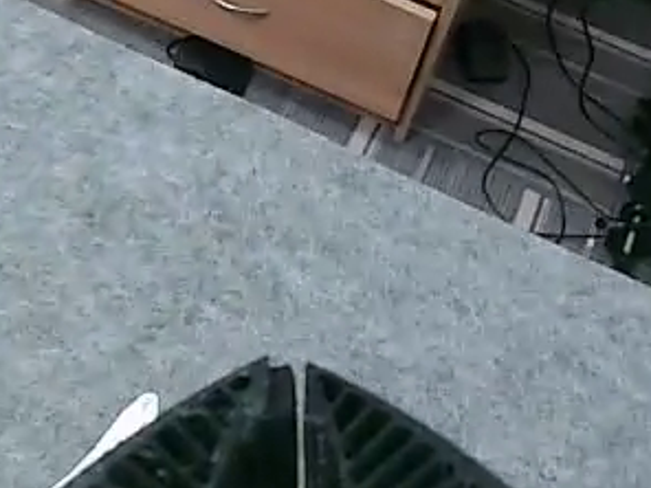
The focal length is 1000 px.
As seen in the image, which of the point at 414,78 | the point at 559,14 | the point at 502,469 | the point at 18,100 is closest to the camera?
the point at 502,469

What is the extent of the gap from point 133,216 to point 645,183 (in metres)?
0.86

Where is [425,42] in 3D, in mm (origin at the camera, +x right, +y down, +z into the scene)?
(104, -208, 1025)

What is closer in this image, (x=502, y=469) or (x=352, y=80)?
(x=502, y=469)

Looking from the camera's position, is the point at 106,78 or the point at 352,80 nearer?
the point at 106,78

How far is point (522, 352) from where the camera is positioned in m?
0.34

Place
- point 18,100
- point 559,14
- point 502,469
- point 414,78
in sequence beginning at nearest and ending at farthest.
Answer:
point 502,469, point 18,100, point 414,78, point 559,14

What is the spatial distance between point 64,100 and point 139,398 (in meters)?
0.12

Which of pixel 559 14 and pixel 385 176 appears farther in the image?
pixel 559 14

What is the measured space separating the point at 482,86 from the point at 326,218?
2.899 ft

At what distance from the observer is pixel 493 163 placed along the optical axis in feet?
3.76

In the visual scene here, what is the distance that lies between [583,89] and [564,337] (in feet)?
3.07

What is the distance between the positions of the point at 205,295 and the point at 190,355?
0.86 inches

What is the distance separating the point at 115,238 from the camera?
341 mm

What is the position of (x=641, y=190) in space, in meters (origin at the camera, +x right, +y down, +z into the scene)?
(0.347, -0.059, 1.090)

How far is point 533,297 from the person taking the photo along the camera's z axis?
13.84 inches

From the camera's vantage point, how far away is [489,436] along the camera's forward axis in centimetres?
32.5

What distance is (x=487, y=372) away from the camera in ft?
1.10

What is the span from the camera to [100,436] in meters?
0.31

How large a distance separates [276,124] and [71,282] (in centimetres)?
9.6

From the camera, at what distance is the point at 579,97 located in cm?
121.6

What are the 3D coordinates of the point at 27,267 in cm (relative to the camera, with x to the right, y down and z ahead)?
(-9.8, 0.7, 33.1)

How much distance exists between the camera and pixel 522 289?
0.35 metres
